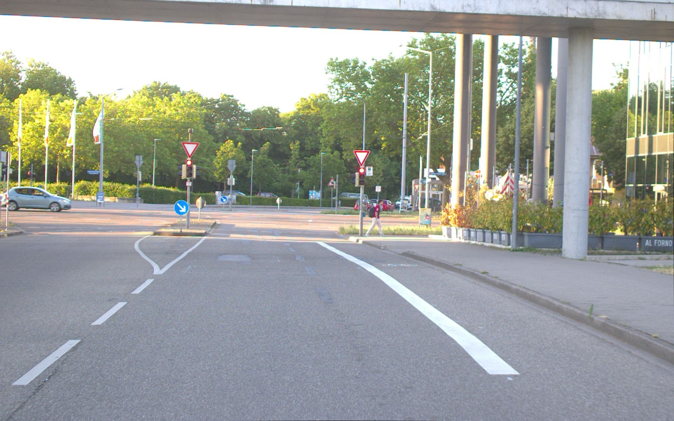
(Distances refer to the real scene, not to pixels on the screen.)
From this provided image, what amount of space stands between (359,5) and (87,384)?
18740mm

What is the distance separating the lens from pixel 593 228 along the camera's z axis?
28.9m

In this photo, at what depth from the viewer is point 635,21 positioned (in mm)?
27873

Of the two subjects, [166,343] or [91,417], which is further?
[166,343]

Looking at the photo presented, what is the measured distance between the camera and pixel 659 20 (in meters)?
27.8

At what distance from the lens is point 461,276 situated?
21.8 metres

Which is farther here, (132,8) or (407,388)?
(132,8)

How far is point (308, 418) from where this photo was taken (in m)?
7.95

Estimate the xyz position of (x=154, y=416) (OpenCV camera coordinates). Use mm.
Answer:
(-1215, 1411, 8111)

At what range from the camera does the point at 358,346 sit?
38.4 feet

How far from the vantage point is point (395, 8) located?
27.0 metres

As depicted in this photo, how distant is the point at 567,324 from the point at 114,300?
6.35 meters

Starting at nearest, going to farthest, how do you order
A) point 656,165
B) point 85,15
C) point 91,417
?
1. point 91,417
2. point 85,15
3. point 656,165

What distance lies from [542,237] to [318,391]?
25510 millimetres

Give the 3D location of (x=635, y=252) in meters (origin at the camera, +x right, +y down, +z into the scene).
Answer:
(6.86, 1.06, 27.46)

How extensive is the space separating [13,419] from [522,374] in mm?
4179

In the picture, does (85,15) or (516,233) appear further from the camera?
(516,233)

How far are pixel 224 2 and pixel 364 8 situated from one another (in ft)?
10.4

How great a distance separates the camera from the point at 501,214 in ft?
125

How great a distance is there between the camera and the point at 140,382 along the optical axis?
9.41 meters

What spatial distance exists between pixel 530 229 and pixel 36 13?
49.1 ft

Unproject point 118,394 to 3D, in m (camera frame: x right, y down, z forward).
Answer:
(-1.60, 1.39, 8.89)

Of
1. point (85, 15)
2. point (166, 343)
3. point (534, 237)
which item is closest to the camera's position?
point (166, 343)
